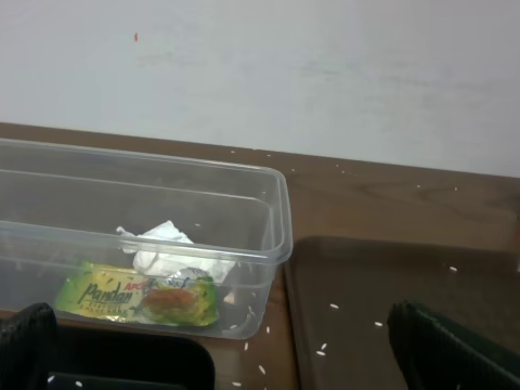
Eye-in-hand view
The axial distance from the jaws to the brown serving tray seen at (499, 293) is 20.1 centimeters.
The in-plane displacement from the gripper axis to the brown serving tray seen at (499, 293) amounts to 27.6 centimeters right and 16.9 centimeters down.
